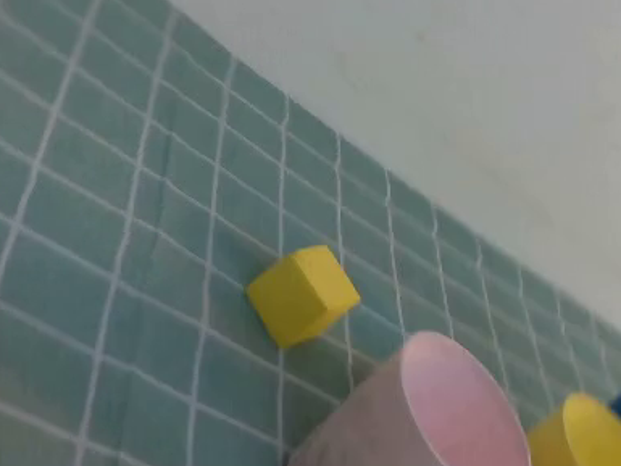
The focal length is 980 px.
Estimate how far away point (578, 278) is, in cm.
79.5
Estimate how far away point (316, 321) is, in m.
0.473
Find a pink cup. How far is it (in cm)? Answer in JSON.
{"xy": [416, 463], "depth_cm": 39.9}
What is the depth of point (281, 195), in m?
0.573
